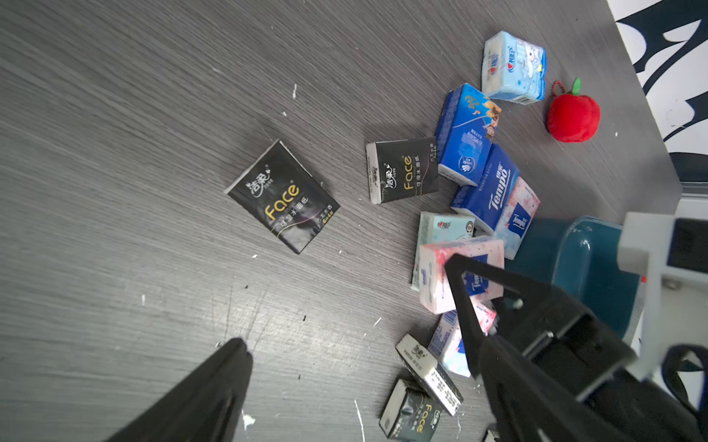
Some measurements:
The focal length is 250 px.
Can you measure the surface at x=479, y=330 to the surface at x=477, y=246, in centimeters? 7.4
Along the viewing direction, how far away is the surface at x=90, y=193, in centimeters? 14.1
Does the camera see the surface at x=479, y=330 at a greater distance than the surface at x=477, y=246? No
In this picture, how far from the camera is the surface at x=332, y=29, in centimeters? 18.9
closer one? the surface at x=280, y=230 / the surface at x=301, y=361 surface at x=280, y=230
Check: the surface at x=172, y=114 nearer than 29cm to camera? Yes
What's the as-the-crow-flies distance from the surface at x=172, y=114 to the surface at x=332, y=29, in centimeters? 12.6
